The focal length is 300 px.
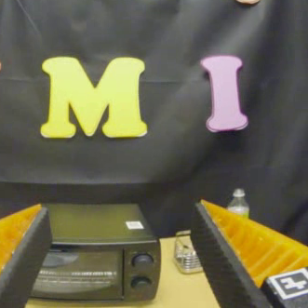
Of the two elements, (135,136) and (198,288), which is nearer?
(198,288)

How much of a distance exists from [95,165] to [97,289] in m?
0.554

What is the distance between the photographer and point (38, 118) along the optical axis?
967 millimetres

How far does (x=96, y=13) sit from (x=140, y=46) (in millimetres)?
228

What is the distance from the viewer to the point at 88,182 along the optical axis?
99.0cm

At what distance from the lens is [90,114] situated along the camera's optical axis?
1.010 metres

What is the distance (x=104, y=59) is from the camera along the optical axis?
1.028 meters

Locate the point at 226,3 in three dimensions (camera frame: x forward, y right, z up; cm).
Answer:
(110.1, 32.3, 70.2)

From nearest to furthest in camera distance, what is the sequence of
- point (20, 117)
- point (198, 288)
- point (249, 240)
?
1. point (249, 240)
2. point (198, 288)
3. point (20, 117)

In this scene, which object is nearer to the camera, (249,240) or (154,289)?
(249,240)

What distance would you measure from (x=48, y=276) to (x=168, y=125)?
2.350 feet

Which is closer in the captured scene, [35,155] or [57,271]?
[57,271]

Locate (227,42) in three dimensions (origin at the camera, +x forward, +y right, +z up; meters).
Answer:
(1.101, 0.300, 0.490)

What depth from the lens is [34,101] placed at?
966 millimetres

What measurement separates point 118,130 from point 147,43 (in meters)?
0.394

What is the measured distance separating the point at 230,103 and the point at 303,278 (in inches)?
42.04

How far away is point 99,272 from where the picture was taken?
509 millimetres

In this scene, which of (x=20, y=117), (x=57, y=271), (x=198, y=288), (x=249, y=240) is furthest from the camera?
(x=20, y=117)

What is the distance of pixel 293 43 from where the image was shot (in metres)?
1.119

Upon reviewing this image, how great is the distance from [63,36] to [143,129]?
19.08 inches

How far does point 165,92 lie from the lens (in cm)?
106.6

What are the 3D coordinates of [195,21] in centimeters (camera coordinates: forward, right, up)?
(108.5, 17.3, 58.5)

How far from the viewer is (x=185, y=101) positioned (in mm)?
1071
